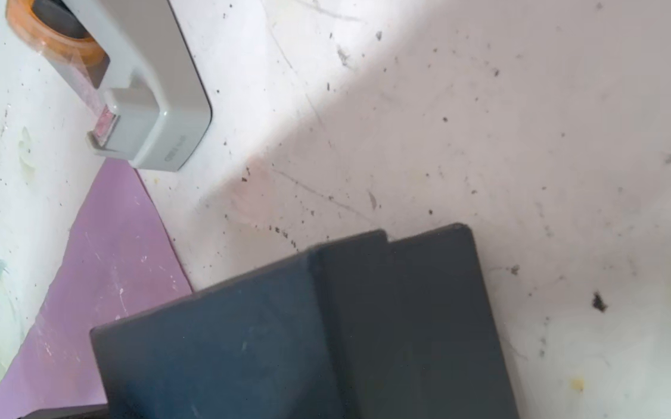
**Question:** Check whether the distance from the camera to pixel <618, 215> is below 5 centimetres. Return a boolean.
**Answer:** false

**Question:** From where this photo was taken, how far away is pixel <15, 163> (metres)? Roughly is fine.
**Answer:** 0.41 metres

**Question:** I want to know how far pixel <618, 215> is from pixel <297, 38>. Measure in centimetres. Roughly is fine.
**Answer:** 14 centimetres

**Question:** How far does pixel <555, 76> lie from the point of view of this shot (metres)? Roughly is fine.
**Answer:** 0.12 metres

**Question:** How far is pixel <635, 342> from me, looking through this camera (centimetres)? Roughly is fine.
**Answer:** 11 centimetres

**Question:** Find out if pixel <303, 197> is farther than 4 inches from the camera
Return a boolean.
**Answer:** true

